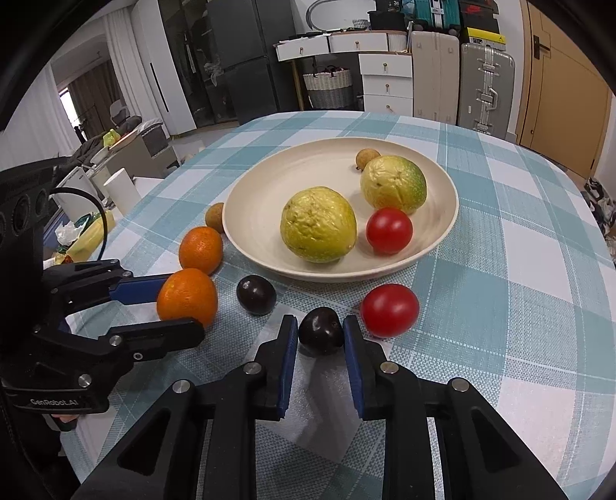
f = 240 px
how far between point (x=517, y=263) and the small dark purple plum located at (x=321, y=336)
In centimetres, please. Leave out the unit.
17.8

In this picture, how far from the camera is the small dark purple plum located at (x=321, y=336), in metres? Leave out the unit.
0.120

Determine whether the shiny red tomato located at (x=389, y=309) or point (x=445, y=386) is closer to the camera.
point (x=445, y=386)

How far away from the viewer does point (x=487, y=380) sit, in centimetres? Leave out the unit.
10.5

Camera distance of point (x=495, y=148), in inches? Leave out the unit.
11.4

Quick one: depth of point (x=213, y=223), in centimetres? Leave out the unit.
20.7

